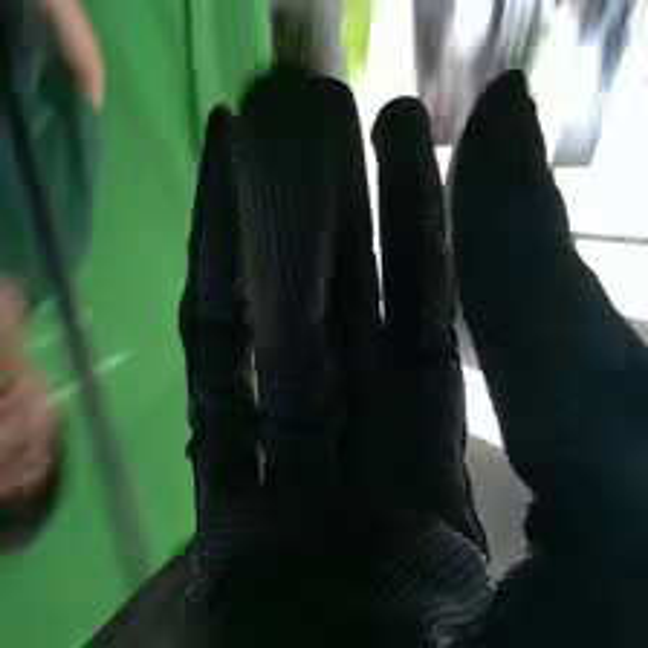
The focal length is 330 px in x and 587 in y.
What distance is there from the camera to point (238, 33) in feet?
3.83

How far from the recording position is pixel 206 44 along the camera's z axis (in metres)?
1.08

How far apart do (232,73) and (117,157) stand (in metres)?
0.42

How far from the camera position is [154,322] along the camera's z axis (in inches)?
40.83

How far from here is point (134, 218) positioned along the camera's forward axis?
0.98 meters

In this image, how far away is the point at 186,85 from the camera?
105.7 centimetres

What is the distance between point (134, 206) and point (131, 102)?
0.17 metres

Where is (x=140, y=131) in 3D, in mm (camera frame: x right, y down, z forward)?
(-561, -321, 974)

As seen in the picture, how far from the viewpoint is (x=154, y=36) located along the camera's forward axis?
0.97 metres

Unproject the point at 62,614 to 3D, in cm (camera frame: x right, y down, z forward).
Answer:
(-74.9, 46.6, 91.6)

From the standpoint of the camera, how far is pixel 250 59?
121.2cm

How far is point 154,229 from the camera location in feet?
3.37

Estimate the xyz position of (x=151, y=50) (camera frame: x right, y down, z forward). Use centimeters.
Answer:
(-52.6, -45.8, 97.3)

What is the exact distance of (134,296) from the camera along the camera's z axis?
3.230 ft
